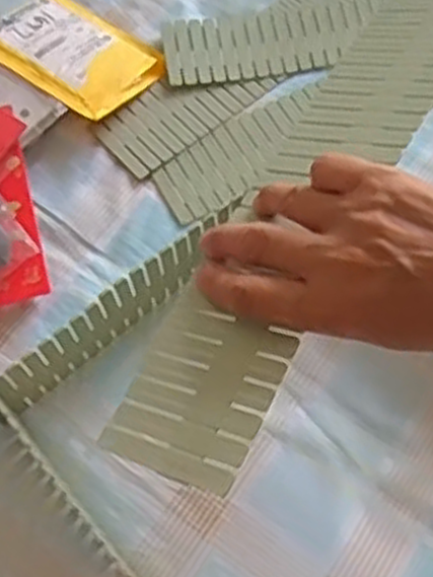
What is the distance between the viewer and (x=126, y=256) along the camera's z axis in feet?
2.059

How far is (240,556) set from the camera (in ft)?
1.718

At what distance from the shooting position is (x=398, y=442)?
0.557 meters

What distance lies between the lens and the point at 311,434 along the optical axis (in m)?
0.557

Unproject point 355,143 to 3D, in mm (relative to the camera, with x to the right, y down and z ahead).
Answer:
(114, -119, 665)

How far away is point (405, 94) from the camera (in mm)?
673

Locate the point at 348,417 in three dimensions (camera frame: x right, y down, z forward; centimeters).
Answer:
(9.2, 9.0, 56.4)

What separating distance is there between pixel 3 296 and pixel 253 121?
24.4 centimetres

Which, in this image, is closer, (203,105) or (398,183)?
(398,183)

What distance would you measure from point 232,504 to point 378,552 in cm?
10.0

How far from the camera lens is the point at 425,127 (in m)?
0.652

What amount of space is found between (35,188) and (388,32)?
326mm

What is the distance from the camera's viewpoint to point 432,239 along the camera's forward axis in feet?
1.040

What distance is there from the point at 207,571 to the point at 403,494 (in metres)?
0.139

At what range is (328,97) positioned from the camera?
67.8cm

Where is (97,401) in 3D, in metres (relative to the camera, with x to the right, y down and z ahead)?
(-0.082, 0.078, 0.575)

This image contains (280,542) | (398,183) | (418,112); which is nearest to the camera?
(398,183)

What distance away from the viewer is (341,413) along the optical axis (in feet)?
1.854

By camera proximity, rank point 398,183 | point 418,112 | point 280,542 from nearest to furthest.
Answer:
point 398,183 → point 280,542 → point 418,112

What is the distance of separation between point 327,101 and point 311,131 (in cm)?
3.0
